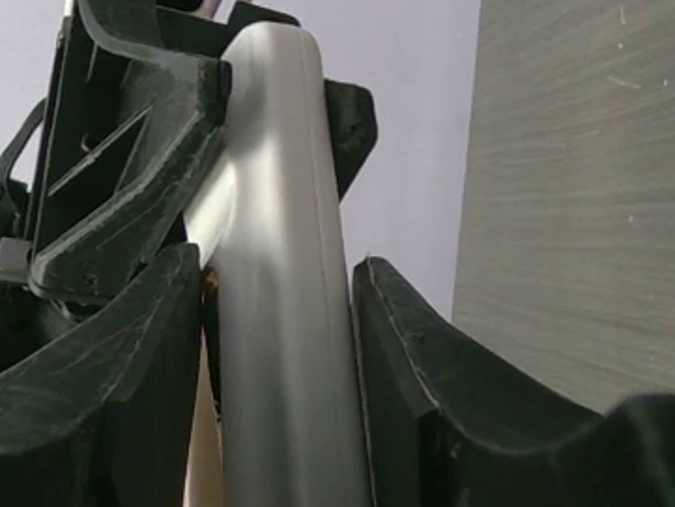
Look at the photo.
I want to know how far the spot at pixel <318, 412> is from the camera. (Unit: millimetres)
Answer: The spot at pixel <318, 412> sits about 122 mm away.
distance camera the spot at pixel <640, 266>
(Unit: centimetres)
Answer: Looks like 42.6 cm.
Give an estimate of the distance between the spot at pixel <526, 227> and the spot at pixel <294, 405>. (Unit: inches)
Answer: About 18.5 in apart.
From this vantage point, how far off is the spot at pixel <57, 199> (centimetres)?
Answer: Approximately 19.4 cm.
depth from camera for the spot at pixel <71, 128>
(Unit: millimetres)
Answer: Maybe 207 mm.
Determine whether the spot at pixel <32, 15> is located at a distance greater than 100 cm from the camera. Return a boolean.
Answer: false
